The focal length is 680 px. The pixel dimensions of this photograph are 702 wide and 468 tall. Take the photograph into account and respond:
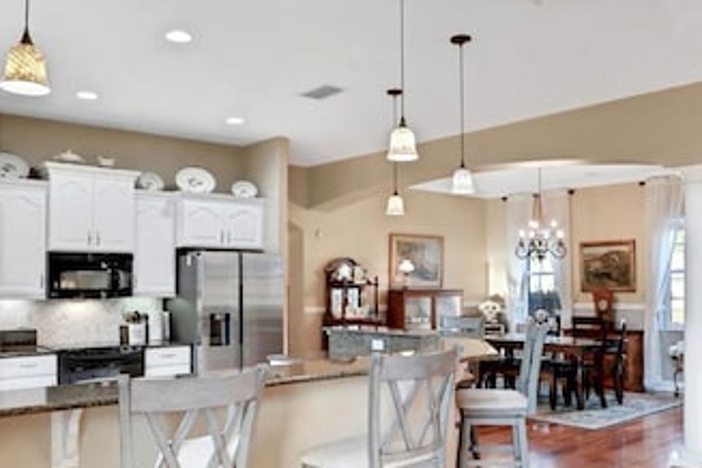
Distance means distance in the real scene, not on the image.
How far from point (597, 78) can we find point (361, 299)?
4971mm

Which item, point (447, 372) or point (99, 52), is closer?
point (447, 372)

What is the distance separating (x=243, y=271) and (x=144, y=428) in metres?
3.88

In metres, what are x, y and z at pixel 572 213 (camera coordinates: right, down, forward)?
(3.22, -0.28, 9.77)

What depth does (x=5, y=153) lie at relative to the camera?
5.64m

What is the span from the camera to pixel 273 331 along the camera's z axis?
6313 millimetres

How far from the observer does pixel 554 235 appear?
9.74m

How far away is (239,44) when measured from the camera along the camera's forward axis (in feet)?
13.2

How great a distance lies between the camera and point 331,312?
8.52m

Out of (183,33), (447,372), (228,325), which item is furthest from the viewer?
(228,325)

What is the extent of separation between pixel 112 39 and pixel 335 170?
360cm

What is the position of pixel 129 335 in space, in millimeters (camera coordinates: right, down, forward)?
(-1886, 885, 5850)

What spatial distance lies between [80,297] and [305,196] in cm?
287

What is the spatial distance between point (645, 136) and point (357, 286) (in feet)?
14.5

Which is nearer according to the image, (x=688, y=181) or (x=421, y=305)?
(x=688, y=181)

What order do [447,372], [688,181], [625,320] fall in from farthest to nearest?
[625,320] → [688,181] → [447,372]

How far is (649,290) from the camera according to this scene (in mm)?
8638

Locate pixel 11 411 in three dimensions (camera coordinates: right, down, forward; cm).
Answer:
(-93, 49, 187)

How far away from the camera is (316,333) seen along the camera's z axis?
852 cm

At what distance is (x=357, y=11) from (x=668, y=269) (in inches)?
261

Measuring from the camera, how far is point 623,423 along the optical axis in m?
6.42

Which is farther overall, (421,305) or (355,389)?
(421,305)

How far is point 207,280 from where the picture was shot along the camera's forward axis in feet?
19.4
